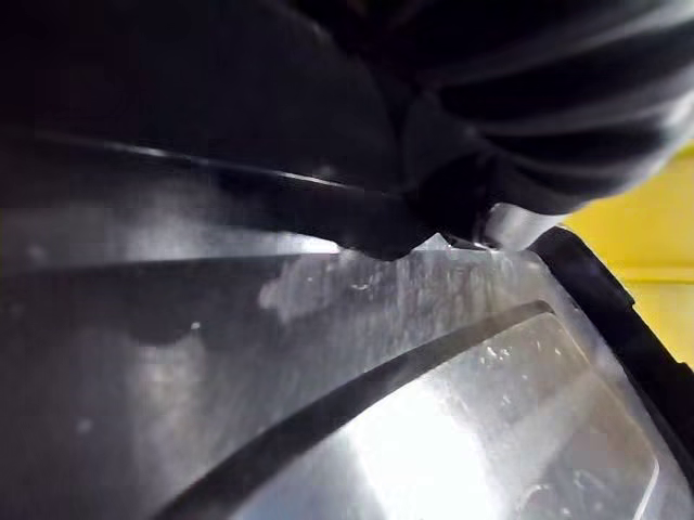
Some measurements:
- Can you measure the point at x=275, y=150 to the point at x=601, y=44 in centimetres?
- 5.1 cm
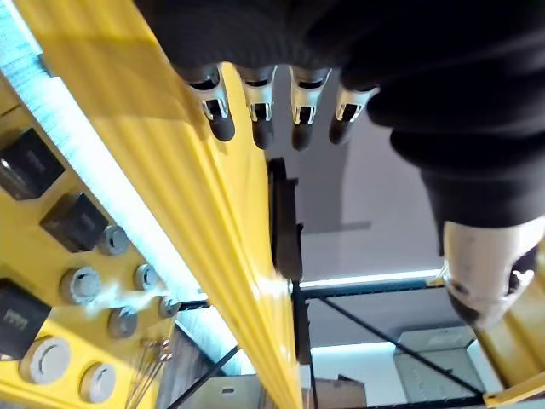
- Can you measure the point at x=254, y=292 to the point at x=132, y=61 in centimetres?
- 23.8 cm
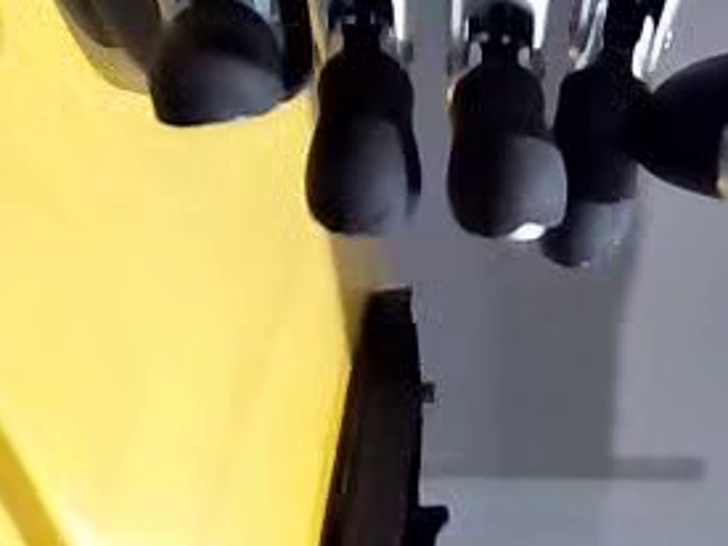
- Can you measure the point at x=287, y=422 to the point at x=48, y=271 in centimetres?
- 21.1 cm
